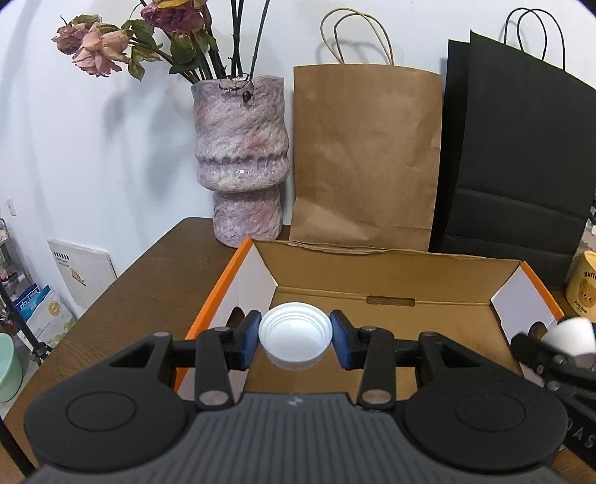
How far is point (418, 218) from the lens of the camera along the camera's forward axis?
0.358 meters

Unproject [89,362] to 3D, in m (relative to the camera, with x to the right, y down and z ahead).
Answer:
(-0.219, 0.122, 0.216)

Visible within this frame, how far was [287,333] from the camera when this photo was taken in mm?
134

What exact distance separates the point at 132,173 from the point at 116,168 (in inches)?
2.24

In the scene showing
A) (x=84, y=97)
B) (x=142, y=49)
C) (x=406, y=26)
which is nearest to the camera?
(x=142, y=49)

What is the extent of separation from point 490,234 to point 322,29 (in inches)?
14.29

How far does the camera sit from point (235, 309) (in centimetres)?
23.6

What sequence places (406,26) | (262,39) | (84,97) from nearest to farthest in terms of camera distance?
1. (406,26)
2. (262,39)
3. (84,97)

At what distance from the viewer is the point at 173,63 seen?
0.897 ft

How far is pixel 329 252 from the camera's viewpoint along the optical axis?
11.42 inches

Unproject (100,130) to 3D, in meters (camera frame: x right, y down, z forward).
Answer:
(-0.454, -0.274, 0.484)

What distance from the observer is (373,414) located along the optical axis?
0.053 meters

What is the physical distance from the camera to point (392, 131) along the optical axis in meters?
0.321

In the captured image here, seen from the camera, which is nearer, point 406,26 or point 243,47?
point 406,26

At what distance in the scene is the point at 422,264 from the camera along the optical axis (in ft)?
0.915

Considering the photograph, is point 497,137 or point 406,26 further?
point 406,26

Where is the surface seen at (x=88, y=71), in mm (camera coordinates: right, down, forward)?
(-235, -201, 199)

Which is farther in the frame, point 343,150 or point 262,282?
point 343,150

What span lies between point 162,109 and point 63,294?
107.6 cm

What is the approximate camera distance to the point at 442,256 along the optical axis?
270 mm

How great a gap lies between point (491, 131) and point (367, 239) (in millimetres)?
226

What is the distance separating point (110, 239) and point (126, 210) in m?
0.142

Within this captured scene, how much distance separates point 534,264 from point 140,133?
0.741 m
